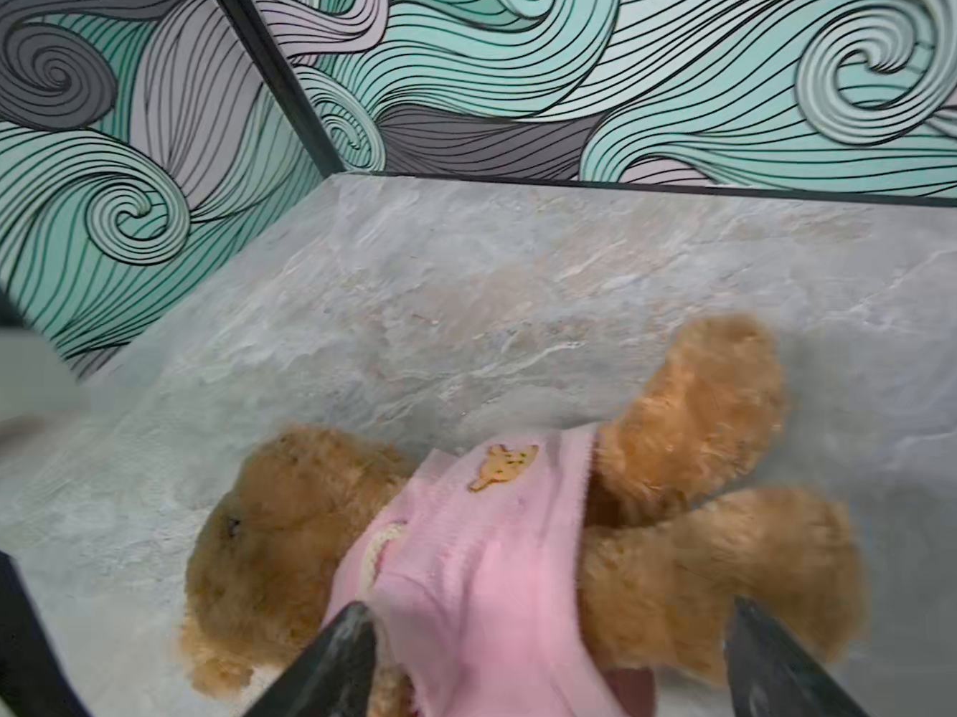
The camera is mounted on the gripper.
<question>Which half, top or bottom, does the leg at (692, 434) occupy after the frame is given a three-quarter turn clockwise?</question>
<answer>Top.</answer>
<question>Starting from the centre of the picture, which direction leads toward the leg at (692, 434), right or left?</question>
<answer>Right.</answer>
